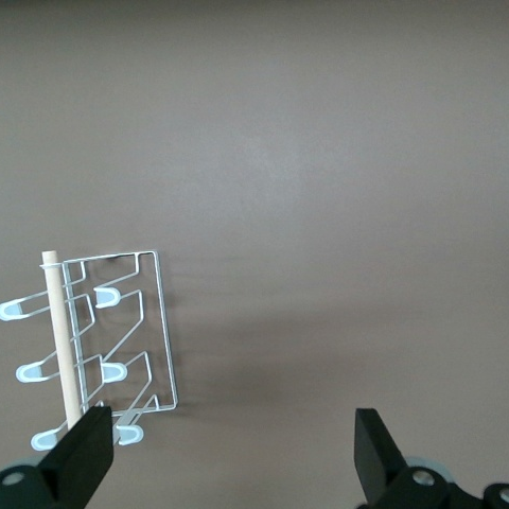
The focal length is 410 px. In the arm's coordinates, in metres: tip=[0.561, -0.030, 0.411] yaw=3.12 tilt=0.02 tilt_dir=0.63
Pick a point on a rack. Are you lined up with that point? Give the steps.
Rack: pixel (161, 328)
Where the gripper would land: (258, 275)
Offset right in the image ≈ -0.138 m
Offset up in the image ≈ -0.072 m
Image right, in the arm's axes = (cos(yaw), sin(yaw)) = (cos(3.12), sin(3.12)) = (-1.000, 0.022)
Image up, in the arm's axes = (-sin(yaw), cos(yaw)) = (-0.022, -1.000)
Move = offset right × image right + offset up × image up = -0.138 × (-1.000, 0.022) + (-0.072) × (-0.022, -1.000) = (0.140, 0.069) m
Goal = tip + move = (0.561, -0.030) + (0.140, 0.069) = (0.701, 0.039) m
Length of the move = √(0.140² + 0.069²) = 0.156 m
Lined up (within 0.02 m)? 0.156 ≥ 0.02, so no
